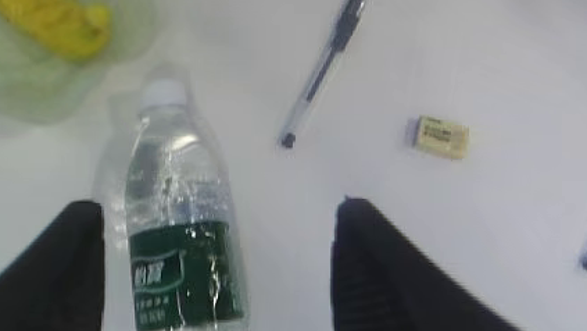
- Euclidean distance to the banana @ (70,28) from fingertips: 32.7 cm.
- the eraser @ (443,139) horizontal side vs hand: Right.
- the pen @ (350,15) approach depth from fingertips: 37.5 cm.
- left/right shift for the bottle @ (186,276): Left by 1.5 cm.
